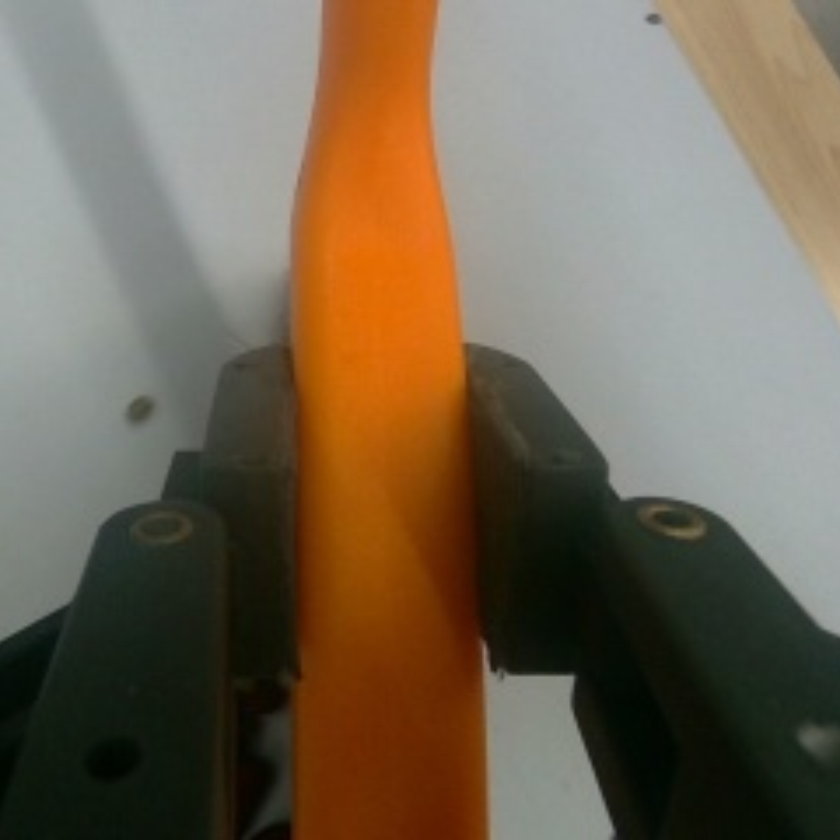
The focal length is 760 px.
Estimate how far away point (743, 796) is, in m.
0.048
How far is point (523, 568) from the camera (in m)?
0.078
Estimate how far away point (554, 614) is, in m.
0.080
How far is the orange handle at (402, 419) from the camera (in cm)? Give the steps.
Actual size ≈ 1.9 cm
Edge pixels: (303, 420), (464, 419)
Apparent size = √((464 − 303)² + (420 − 419)²) = 161 px
Depth = focal length × actual size / apparent size = 760 × 1.9 / 161 = 9.0 cm
